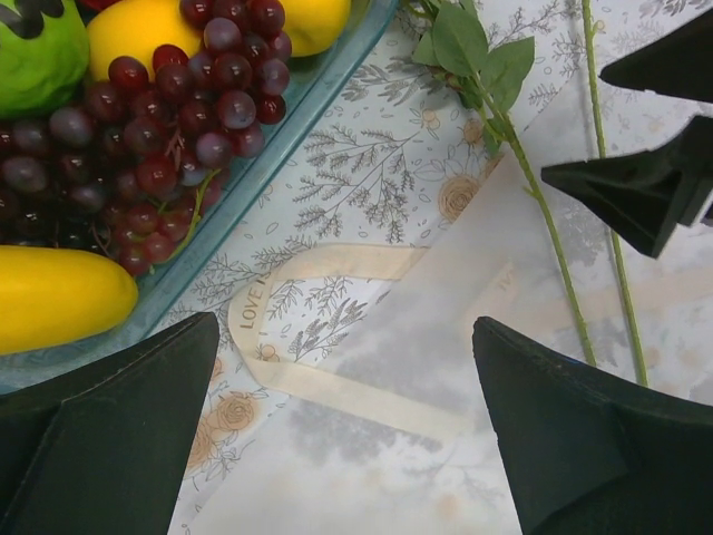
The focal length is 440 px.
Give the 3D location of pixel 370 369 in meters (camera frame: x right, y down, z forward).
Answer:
(0.018, 0.076, 0.341)

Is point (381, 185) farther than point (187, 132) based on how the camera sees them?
Yes

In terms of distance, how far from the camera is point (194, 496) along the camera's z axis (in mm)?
325

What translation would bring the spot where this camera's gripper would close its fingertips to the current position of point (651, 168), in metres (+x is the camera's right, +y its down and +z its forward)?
(0.134, -0.063, 0.039)

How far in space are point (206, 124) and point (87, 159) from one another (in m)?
0.07

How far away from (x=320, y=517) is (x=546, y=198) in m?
0.31

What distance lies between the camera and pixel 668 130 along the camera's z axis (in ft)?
1.22

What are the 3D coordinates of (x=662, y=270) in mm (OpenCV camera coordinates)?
(274, -1, 376)

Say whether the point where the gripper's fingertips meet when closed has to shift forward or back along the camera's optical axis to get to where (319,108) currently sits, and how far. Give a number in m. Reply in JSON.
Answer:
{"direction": "forward", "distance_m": 0.095}

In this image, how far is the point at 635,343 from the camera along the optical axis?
0.37m

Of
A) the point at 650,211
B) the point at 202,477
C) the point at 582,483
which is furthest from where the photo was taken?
the point at 202,477

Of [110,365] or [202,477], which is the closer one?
[110,365]

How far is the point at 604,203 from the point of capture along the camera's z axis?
243 millimetres

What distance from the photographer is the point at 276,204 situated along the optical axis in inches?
12.85

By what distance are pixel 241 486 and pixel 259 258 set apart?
0.571 ft

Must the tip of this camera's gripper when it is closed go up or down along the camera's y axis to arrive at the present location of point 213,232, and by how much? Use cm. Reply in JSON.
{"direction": "up", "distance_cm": 3.9}

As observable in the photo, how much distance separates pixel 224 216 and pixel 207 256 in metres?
0.02

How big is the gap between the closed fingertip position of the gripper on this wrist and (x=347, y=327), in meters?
0.19

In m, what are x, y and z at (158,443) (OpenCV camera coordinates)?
(-0.046, 0.041, 0.105)

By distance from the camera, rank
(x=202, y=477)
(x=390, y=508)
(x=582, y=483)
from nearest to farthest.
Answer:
(x=582, y=483) → (x=202, y=477) → (x=390, y=508)

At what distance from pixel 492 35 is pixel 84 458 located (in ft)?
1.27

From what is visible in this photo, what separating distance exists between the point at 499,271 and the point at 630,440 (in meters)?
0.29

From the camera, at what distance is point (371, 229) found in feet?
1.11

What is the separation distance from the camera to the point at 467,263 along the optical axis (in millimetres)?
343

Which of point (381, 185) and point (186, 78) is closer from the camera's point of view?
point (186, 78)

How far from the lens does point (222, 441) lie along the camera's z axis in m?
0.33

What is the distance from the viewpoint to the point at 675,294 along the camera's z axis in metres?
0.38
